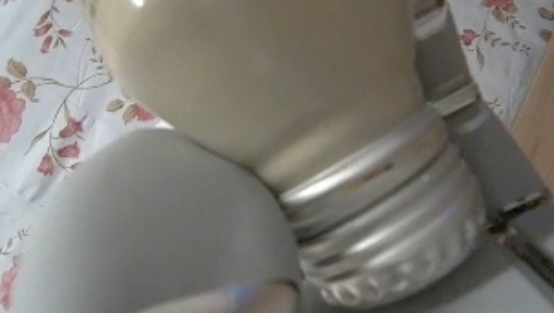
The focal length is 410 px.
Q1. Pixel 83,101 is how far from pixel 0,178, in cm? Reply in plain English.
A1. roughly 13.4 cm

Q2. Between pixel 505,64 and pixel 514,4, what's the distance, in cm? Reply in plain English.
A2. Somewhere around 9.6 cm.

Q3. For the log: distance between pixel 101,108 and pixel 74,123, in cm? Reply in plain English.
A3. Approximately 3.9 cm.

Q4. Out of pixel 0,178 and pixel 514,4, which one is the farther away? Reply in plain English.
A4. That's pixel 514,4.

